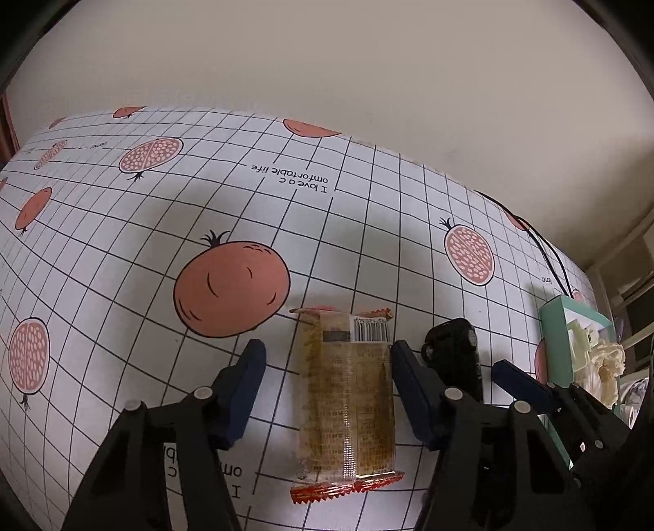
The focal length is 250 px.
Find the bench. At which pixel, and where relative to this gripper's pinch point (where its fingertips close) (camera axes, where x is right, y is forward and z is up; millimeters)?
(286, 213), offset (-28, 43, 83)

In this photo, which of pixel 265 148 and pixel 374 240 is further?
pixel 265 148

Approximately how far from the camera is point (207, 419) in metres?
0.064

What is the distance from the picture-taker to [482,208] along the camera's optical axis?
0.244m

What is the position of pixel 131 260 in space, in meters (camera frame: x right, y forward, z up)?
(-0.129, 0.130, 0.014)

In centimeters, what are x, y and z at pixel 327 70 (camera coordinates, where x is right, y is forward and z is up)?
(0.1, 23.7, 26.9)

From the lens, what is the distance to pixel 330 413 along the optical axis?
9.7 centimetres

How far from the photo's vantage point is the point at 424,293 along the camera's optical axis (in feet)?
0.549

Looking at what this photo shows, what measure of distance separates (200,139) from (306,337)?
222 millimetres

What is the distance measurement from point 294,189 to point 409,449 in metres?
0.197

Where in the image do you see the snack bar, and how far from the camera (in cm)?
[348, 400], 10.0 cm

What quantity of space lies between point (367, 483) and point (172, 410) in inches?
3.65

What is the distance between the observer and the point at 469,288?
18.0 cm

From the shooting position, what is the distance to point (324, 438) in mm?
93

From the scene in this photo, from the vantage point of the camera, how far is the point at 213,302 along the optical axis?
0.132 m

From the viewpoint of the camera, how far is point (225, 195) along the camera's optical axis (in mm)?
171

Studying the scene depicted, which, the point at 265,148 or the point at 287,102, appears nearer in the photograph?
the point at 265,148

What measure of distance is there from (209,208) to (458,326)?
183 mm

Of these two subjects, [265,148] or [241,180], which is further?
[265,148]
